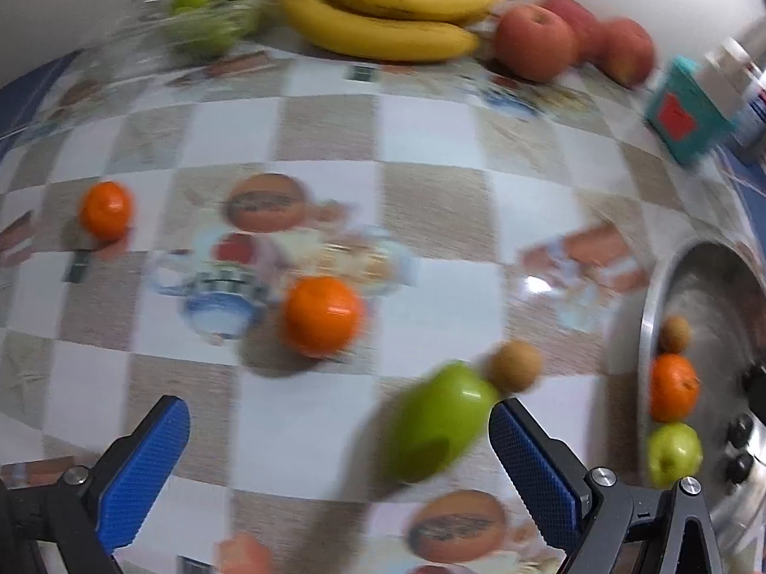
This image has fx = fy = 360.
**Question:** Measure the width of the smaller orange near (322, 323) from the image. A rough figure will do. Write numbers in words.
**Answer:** Three centimetres

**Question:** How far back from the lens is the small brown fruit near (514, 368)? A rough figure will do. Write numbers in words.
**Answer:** Fourteen centimetres

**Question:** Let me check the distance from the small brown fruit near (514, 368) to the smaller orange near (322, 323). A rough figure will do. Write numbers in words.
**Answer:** Nine centimetres

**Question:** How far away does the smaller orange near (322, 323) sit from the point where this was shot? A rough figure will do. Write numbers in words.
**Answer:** Fifteen centimetres

